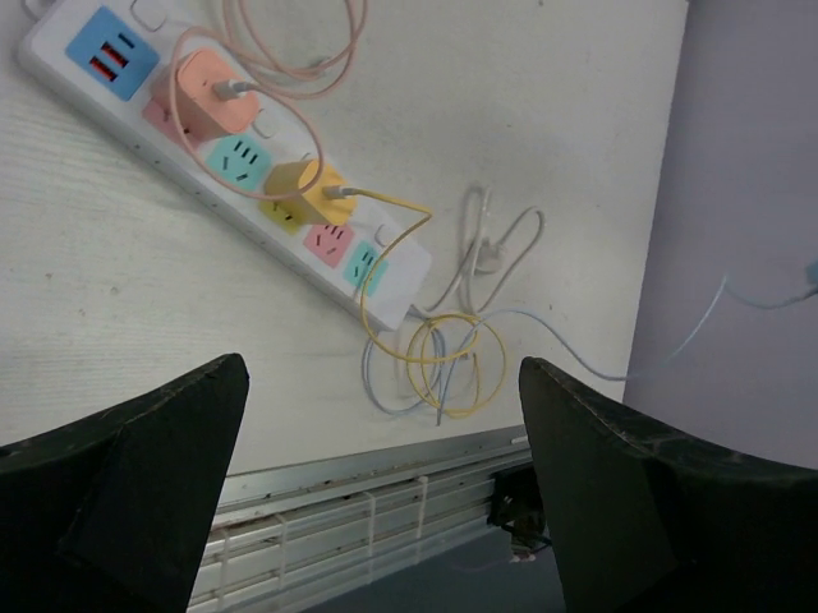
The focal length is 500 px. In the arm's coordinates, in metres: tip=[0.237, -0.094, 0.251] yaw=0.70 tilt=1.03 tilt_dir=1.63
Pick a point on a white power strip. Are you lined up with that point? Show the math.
White power strip: at (78, 47)
Where the gripper would land if lowered vertically: (134, 304)
Offset right in the image ≈ -0.029 m
Offset up in the image ≈ 0.137 m
Image right, in the arm's axes = (cos(yaw), sin(yaw)) = (cos(0.70), sin(0.70)) = (0.765, 0.644)
Image up, in the arm's axes = (-sin(yaw), cos(yaw)) = (-0.644, 0.765)
Move = offset right × image right + offset up × image up = -0.029 × (0.765, 0.644) + 0.137 × (-0.644, 0.765) = (-0.110, 0.086) m
New position = tip + move = (0.237, -0.094) + (-0.110, 0.086) = (0.127, -0.008) m
Length of the move = √((-0.110)² + 0.086²) = 0.140 m
Lined up (within 0.02 m)? 0.140 ≥ 0.02, so no
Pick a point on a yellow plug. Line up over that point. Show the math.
Yellow plug: at (313, 207)
Where the gripper would land if lowered vertically: (134, 304)
Offset right in the image ≈ 0.084 m
Offset up in the image ≈ 0.060 m
Image right, in the arm's axes = (cos(yaw), sin(yaw)) = (cos(0.70), sin(0.70)) = (0.765, 0.644)
Image up, in the arm's axes = (-sin(yaw), cos(yaw)) = (-0.644, 0.765)
Move = offset right × image right + offset up × image up = 0.084 × (0.765, 0.644) + 0.060 × (-0.644, 0.765) = (0.026, 0.100) m
New position = tip + move = (0.237, -0.094) + (0.026, 0.100) = (0.263, 0.006) m
Length of the move = √(0.026² + 0.100²) = 0.103 m
Lined up before moving (within 0.02 m)? 0.103 ≥ 0.02, so no
